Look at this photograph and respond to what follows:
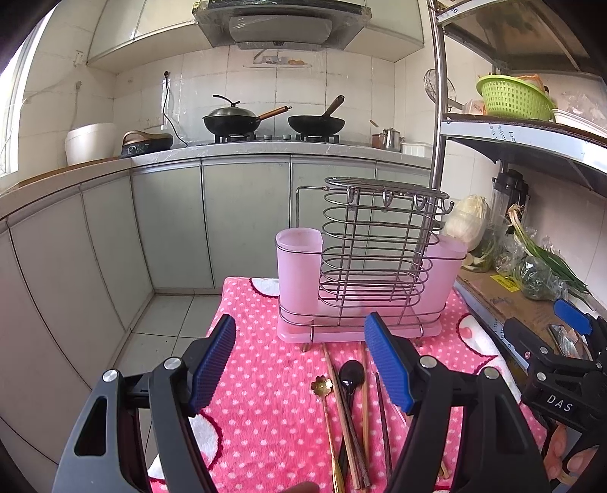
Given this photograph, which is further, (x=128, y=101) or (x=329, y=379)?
(x=128, y=101)

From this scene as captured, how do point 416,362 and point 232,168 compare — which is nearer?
point 416,362

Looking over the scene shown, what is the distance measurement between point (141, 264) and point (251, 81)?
1.282 m

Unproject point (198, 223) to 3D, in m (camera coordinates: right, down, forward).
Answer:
(-0.470, -0.152, 1.002)

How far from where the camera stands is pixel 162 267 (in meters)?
1.076

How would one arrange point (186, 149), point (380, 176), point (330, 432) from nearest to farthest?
point (330, 432), point (186, 149), point (380, 176)

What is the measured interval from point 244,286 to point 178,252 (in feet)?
2.558

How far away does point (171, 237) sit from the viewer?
3.312 ft

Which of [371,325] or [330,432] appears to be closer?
[371,325]

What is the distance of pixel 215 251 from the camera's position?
3.525 feet

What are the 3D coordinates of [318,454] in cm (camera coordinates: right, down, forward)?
(2.0, 21.5, 18.6)

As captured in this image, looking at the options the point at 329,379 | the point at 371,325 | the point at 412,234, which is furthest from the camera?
the point at 412,234

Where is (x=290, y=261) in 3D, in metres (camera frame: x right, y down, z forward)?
(-0.013, 0.006, 0.283)

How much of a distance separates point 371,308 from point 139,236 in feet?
3.700

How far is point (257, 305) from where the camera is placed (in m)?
0.414

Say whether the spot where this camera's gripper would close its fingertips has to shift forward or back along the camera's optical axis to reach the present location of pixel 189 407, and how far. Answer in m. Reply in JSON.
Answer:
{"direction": "back", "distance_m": 0.073}

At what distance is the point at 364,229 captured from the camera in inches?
43.95

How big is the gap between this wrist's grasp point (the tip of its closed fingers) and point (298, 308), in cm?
19.2

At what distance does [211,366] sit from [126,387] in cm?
3.8

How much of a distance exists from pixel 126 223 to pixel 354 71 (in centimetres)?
164.7

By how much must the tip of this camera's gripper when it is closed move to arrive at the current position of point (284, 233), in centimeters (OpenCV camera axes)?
(-2.1, -6.5, 17.3)

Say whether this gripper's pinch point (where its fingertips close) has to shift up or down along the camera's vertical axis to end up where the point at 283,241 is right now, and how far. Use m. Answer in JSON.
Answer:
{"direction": "up", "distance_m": 0.054}

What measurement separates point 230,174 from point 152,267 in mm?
652

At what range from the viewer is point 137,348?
0.798 metres

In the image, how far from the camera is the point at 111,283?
73.0cm

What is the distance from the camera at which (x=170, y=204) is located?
0.940 meters

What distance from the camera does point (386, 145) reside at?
1184 millimetres
